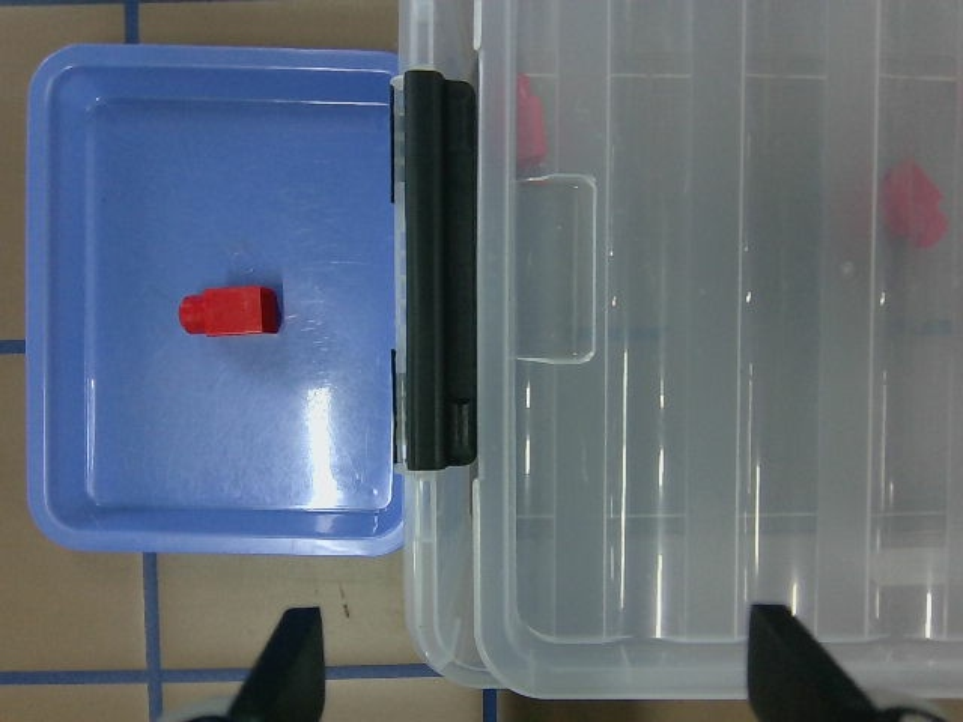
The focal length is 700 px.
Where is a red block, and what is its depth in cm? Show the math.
Position in the image: (230, 312)
Endpoints: (178, 311), (277, 311)
Size in pixels = 277 - 178 = 99 px
Real size ~ 6.3 cm
Depth = focal length * real size / size in pixels = 700 * 6.3 / 99 = 44.5 cm
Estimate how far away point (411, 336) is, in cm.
31.3
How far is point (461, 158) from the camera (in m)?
0.32
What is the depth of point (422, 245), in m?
0.31
